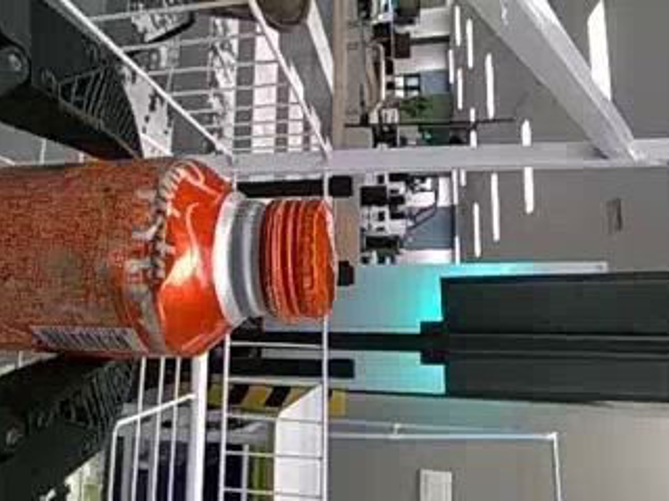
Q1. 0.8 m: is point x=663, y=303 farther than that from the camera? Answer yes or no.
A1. Yes.

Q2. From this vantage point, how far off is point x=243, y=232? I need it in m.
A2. 0.130 m.

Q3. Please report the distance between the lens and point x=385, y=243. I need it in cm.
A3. 850.4 cm.

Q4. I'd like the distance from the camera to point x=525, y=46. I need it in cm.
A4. 19.0 cm.

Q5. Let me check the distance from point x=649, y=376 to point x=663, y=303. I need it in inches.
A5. 7.4 in.

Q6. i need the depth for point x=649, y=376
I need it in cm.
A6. 117.9 cm.

